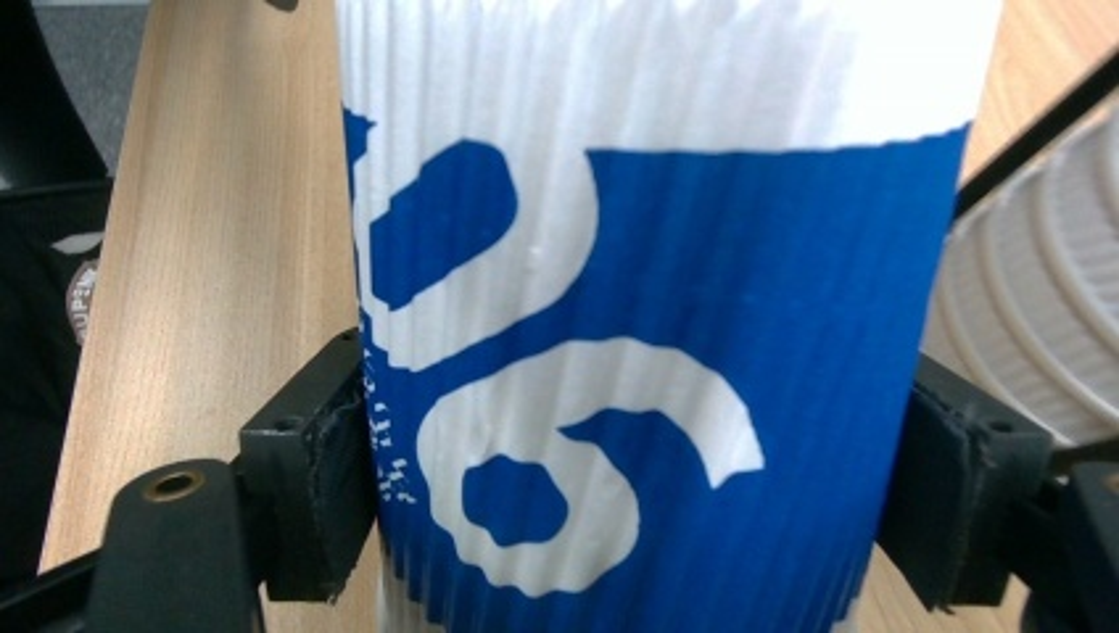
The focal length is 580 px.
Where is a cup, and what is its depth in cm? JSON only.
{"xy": [634, 328], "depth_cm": 5.0}
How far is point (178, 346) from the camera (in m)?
0.164
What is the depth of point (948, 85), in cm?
4.5
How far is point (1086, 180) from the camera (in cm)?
11.4
